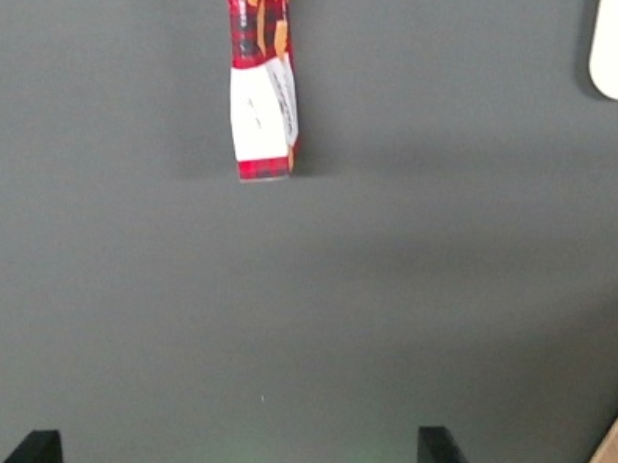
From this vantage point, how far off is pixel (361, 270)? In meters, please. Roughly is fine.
0.64 m

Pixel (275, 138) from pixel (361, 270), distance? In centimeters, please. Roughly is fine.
20 cm

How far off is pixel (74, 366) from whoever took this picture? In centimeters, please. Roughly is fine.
69 cm

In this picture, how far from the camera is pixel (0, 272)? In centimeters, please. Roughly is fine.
64 cm

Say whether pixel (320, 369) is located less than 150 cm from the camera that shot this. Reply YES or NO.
YES

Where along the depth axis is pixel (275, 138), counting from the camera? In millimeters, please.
494 mm

